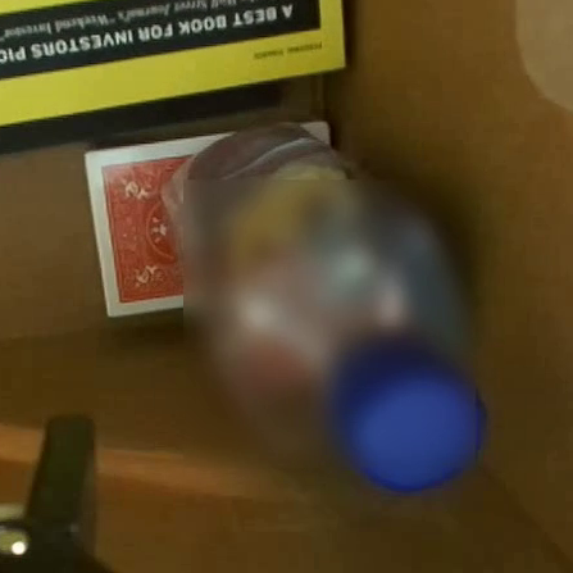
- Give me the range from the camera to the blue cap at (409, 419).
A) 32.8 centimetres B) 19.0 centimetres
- B) 19.0 centimetres
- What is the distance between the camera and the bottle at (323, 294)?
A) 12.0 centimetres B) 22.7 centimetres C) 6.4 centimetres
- B) 22.7 centimetres
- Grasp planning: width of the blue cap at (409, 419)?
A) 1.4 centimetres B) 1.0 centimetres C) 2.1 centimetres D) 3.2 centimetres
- D) 3.2 centimetres
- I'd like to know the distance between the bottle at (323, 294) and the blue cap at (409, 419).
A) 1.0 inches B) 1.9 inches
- B) 1.9 inches
